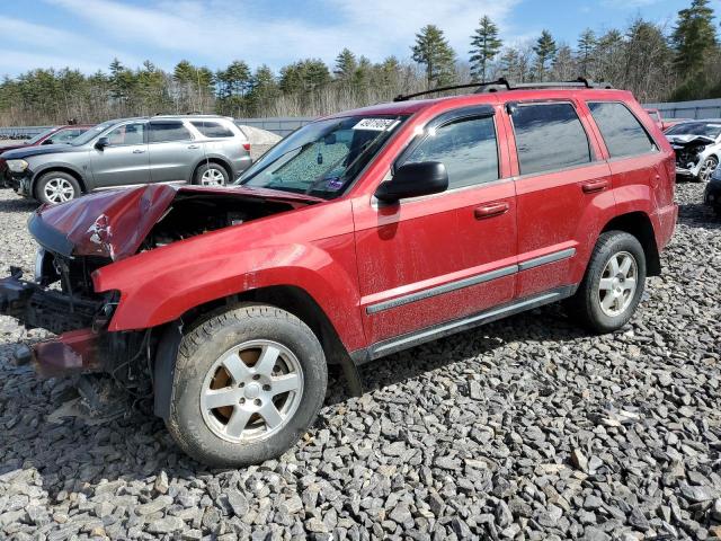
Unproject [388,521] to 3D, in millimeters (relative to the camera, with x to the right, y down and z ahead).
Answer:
(121, 1103, 2473)

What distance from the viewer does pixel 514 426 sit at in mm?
3170

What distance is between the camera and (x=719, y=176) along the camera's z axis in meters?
9.11

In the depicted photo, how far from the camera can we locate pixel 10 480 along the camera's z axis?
2826 millimetres

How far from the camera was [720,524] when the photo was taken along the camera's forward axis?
2383mm

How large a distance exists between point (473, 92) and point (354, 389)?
7.18ft

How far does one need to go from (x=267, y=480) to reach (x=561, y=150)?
2.89 m

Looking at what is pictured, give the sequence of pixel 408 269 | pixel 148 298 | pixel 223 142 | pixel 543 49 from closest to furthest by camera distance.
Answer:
pixel 148 298 → pixel 408 269 → pixel 223 142 → pixel 543 49

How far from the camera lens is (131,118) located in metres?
12.1

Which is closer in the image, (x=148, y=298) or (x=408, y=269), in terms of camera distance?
(x=148, y=298)

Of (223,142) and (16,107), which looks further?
(16,107)

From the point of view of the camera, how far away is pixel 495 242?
356cm

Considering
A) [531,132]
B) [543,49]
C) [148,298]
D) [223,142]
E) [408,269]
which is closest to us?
[148,298]

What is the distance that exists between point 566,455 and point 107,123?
464 inches

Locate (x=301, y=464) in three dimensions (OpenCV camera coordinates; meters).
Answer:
(-0.31, 1.00, 2.90)

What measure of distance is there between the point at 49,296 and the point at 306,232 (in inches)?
58.8

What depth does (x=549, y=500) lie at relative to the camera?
2.56 metres

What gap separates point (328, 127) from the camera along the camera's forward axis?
3.90m

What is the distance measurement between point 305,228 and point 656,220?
306 centimetres

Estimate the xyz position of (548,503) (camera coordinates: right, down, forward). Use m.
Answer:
(0.85, 1.06, 2.55)

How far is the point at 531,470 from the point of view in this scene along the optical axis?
9.14ft

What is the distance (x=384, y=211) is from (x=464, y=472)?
1425 mm

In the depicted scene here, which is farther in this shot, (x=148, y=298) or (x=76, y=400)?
(x=76, y=400)
